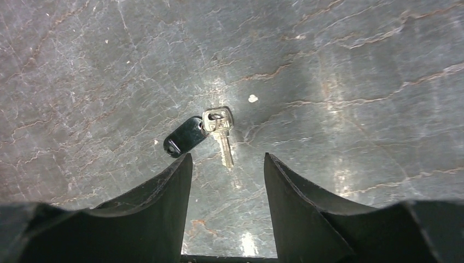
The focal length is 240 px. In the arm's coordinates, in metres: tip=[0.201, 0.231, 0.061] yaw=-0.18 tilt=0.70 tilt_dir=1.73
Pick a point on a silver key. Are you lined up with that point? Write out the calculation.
Silver key: at (221, 137)
Where the gripper would land if lowered vertically: (244, 139)
Error right in the picture ≈ -0.018 m
Error up in the picture ≈ 0.003 m
Picture right, in the arm's axes = (cos(yaw), sin(yaw)) = (cos(-0.18), sin(-0.18)) = (0.984, -0.179)
Picture up, in the arm's axes = (-sin(yaw), cos(yaw)) = (0.179, 0.984)
Move = error right · picture right + error up · picture up = -0.018 · (0.984, -0.179) + 0.003 · (0.179, 0.984) = (-0.017, 0.006) m
Goal = tip + move = (0.201, 0.231) + (-0.017, 0.006) = (0.184, 0.237) m
Distance to move = √((-0.017)² + 0.006²) = 0.018 m
Lined up (within 0.02 m)? 0.018 < 0.02, so yes
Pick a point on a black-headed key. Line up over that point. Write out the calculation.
Black-headed key: at (184, 137)
Where the gripper would land if lowered vertically: (244, 139)
Error right in the picture ≈ -0.053 m
Error up in the picture ≈ 0.000 m
Picture right, in the arm's axes = (cos(yaw), sin(yaw)) = (cos(-0.18), sin(-0.18)) = (0.984, -0.179)
Picture up, in the arm's axes = (-sin(yaw), cos(yaw)) = (0.179, 0.984)
Move = error right · picture right + error up · picture up = -0.053 · (0.984, -0.179) + 0.000 · (0.179, 0.984) = (-0.052, 0.009) m
Goal = tip + move = (0.201, 0.231) + (-0.052, 0.009) = (0.149, 0.240) m
Distance to move = √((-0.052)² + 0.009²) = 0.053 m
Lined up already (within 0.02 m)? 0.053 ≥ 0.02, so no
